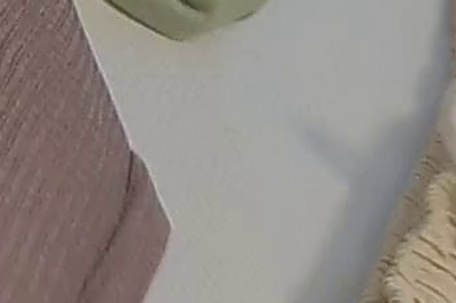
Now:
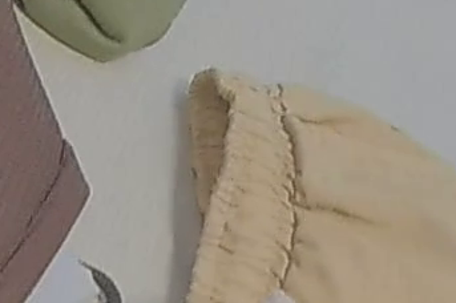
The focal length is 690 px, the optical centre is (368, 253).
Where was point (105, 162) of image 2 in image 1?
[190, 190]
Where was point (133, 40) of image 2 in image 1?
[223, 10]
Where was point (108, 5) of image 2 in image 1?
out of view
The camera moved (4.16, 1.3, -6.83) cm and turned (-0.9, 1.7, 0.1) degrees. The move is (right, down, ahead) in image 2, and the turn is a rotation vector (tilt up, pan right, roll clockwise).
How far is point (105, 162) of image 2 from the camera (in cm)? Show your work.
In image 1: (190, 190)
Lens distortion: too large to triangulate
Estimated depth ≈ 21.1 cm
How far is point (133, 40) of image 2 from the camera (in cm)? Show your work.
In image 1: (223, 10)
Lens distortion: too large to triangulate
Estimated depth ≈ 23.0 cm
